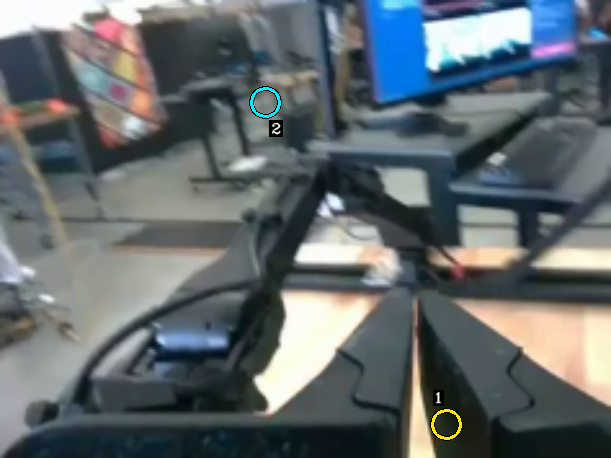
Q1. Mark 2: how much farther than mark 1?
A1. approximately 5.50 m

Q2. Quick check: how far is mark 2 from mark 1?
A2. approximately 5.70 m

